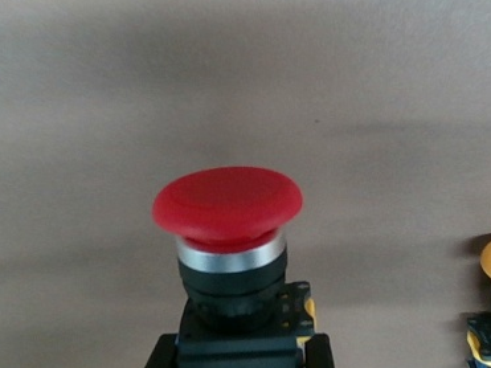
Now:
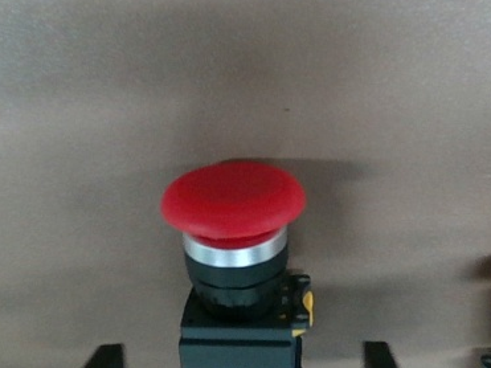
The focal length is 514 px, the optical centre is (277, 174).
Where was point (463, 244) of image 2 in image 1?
[452, 227]
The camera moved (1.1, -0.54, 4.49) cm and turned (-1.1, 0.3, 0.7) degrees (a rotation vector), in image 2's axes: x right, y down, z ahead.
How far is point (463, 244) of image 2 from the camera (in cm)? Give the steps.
In image 1: (452, 227)
Lens distortion: small
Without the rotation = (452, 227) rotated by (1.1, -0.3, -0.7) degrees = (449, 215)
Disparity in y = 215 - 244 = -29 px
Pixels from centre = 215 - 174 = 41 px
Depth = (focal length * move down - pixels from centre * move ahead) / disparity = (514 * (-0.54) - 41 * 4.49) / (-29) = (-277.56 - 184.09) / (-29) = -461.65 / (-29) = 15.9 cm
